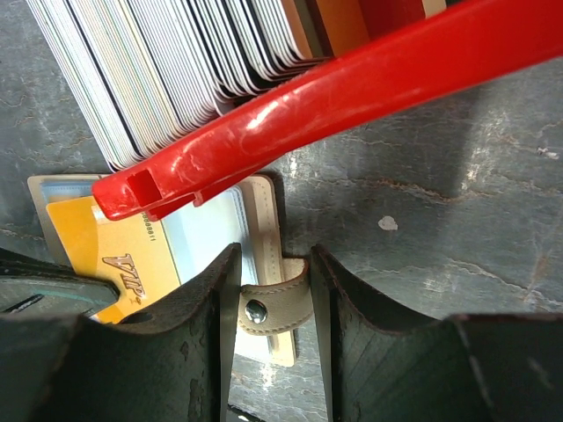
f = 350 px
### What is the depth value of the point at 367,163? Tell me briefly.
The z-distance from the camera to the point at 367,163 is 5 in.

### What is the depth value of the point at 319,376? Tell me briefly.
The z-distance from the camera to the point at 319,376 is 7 in.

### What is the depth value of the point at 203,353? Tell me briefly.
The z-distance from the camera to the point at 203,353 is 3 in.

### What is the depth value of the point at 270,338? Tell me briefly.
The z-distance from the camera to the point at 270,338 is 7 in.

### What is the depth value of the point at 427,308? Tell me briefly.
The z-distance from the camera to the point at 427,308 is 6 in.

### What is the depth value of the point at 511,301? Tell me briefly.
The z-distance from the camera to the point at 511,301 is 5 in.

